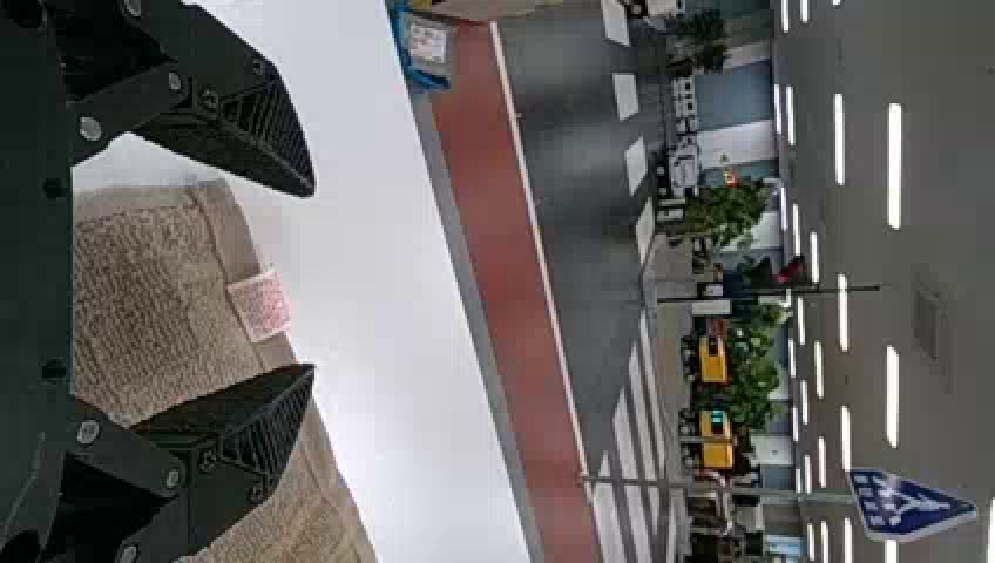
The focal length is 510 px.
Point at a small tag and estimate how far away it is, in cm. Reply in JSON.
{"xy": [256, 292], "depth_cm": 21.3}
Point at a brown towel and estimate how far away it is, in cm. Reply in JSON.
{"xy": [163, 249], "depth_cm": 18.3}
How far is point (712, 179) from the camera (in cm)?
1236.8
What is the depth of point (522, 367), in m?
2.732
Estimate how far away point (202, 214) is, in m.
0.199
